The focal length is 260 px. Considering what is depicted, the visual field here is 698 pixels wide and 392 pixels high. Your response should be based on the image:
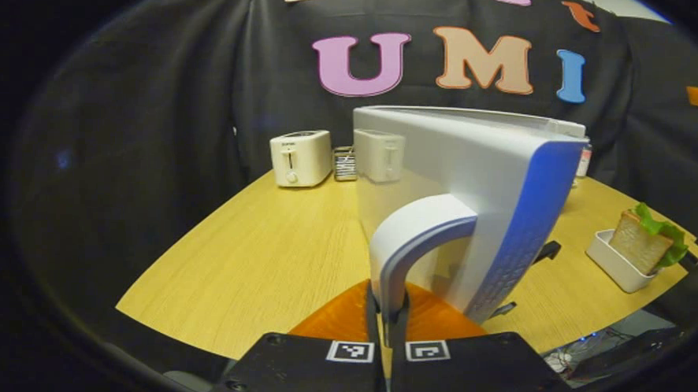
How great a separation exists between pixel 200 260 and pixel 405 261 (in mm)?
377

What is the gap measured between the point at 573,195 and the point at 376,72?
71.4cm

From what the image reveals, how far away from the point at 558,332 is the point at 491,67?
31.85 inches

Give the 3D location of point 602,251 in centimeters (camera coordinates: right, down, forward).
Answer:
(36.9, 9.8, 22.0)

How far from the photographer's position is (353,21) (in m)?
0.62

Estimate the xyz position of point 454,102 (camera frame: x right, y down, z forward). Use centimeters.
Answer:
(32.4, -33.8, 69.1)

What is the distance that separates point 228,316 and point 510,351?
0.29m

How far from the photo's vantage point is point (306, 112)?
0.80 metres

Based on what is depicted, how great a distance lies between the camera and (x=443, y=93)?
68.4cm

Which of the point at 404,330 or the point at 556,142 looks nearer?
the point at 556,142

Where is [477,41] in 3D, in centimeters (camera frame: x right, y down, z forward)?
(37.5, -56.0, 57.1)

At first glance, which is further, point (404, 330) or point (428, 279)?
point (428, 279)

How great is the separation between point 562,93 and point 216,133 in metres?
1.21

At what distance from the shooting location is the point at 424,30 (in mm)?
595

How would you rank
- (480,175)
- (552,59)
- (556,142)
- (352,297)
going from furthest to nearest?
(552,59) > (352,297) > (480,175) > (556,142)

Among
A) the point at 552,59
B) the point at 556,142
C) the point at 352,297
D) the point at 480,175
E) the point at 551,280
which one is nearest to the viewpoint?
the point at 556,142

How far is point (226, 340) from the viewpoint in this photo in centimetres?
20.3

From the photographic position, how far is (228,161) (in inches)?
32.72

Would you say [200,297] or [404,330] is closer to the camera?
[404,330]

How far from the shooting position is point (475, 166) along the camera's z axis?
3.41 inches

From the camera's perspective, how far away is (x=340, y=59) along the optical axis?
0.69 metres

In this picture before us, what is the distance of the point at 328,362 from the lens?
0.06 meters

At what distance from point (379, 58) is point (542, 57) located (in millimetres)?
562
